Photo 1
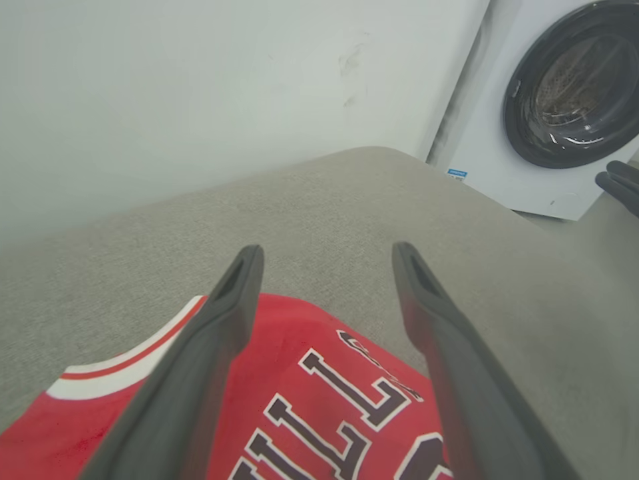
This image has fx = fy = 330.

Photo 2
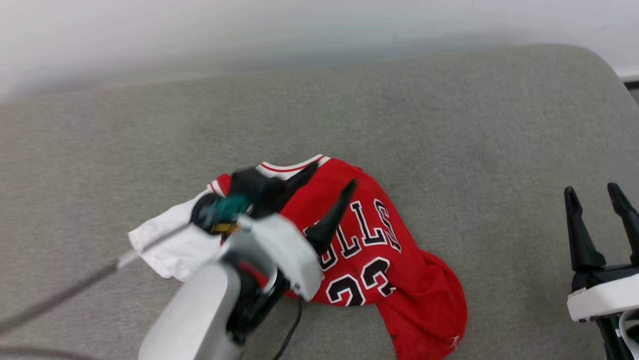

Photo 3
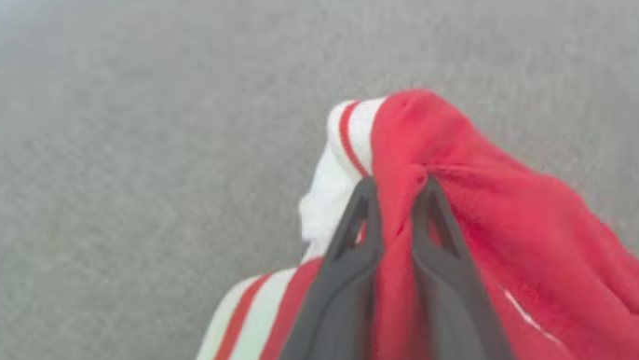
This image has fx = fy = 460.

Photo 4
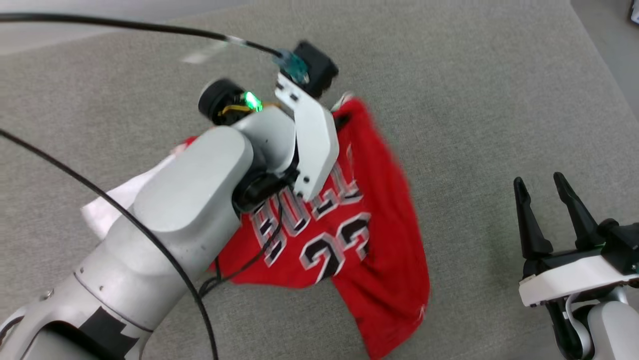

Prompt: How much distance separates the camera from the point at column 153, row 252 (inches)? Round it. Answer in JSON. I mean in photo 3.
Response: {"result_in": 8}

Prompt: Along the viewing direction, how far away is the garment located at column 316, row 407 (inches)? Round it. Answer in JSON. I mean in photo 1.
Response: {"result_in": 8}

